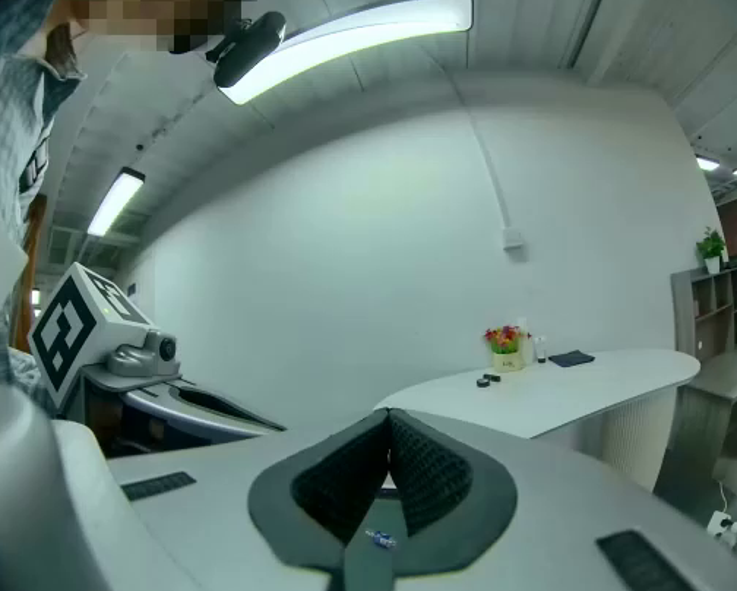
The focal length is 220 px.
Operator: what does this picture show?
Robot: A wide-angle view past a dark gripper toward a white room with a rounded white table, a second device with a marker cube on the left, and part of a person at the edge.
Operator: Checking: how far is the flower pot located at x=506, y=345 from my camera right now in millimetres?
Robot: 795
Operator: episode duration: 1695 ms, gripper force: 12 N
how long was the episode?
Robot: 1695 ms
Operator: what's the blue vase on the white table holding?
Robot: It's not blue, the pot is yellowish, with colorful flowers.
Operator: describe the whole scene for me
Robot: Dark gripper jaws sit at the bottom center, with a plain white wall behind them. A white table on the right holds a pot of bright flowers and a dark flat item, with a shelf and a green plant further right. On the left there's a cube with black and white markers on a similar device, part of a person in a light blue top, and bright ceiling lights above.
